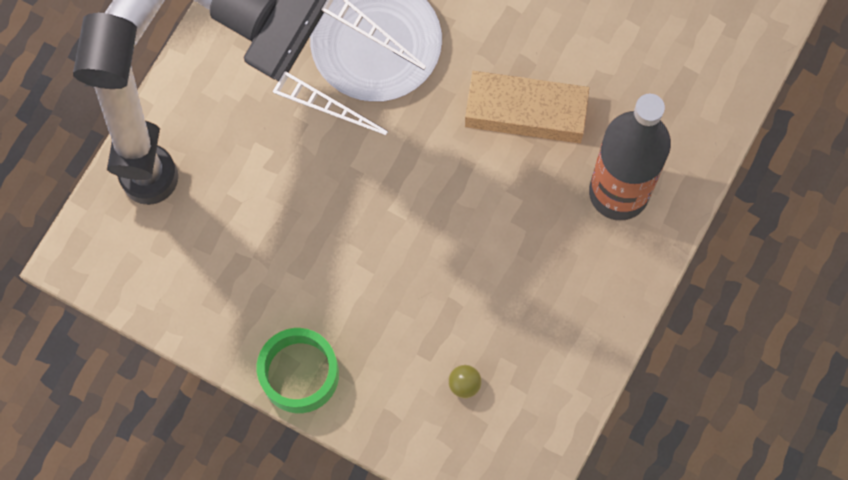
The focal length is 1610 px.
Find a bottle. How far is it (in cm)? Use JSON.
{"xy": [630, 160], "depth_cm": 178.6}
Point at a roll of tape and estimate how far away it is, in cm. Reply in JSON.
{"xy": [289, 340], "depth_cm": 191.8}
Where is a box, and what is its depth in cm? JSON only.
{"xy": [526, 107], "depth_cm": 198.0}
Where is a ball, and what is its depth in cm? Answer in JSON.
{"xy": [464, 381], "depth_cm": 188.9}
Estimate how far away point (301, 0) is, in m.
1.63
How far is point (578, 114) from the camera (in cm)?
197.7
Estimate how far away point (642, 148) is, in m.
1.77
